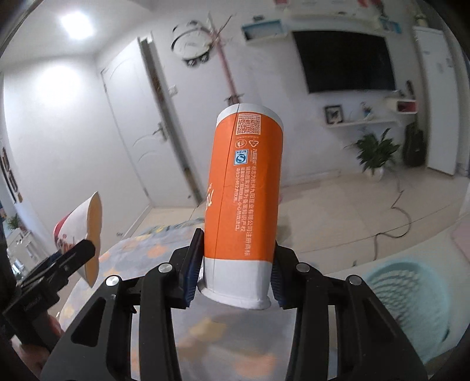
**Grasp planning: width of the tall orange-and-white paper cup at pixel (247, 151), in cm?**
Around 3.7 cm

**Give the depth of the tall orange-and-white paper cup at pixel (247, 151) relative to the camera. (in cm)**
Around 8.8 cm

